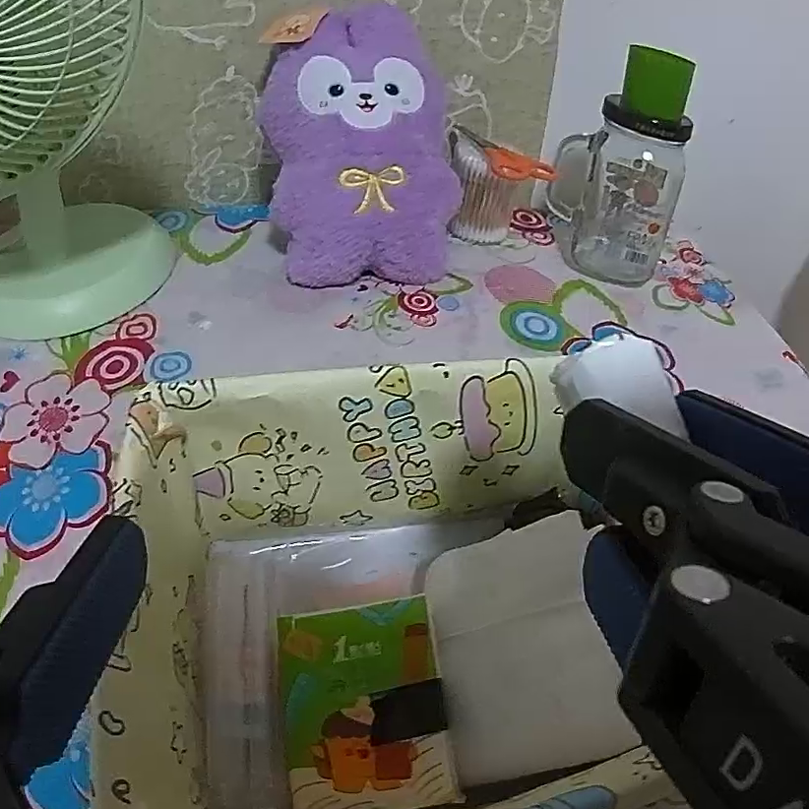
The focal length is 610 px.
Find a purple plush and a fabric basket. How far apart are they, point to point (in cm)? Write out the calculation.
Purple plush: at (368, 192), depth ≈ 40.1 cm
Fabric basket: at (440, 441), depth ≈ 23.0 cm
Offset across the image ≈ 14.7 cm
Depth offset = 40.1 − 23.0 = 17.1 cm
Distance = √(offset across the image² + depth offset²) = √(14.7² + 17.1²) = 22.5 cm
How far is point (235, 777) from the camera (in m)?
0.159
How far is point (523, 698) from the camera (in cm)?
16.1
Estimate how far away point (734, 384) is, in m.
0.373
